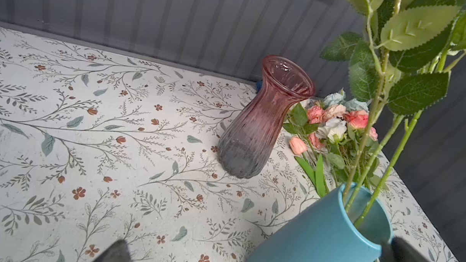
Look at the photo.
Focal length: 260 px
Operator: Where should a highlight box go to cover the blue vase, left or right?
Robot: right
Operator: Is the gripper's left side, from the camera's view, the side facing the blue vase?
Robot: no
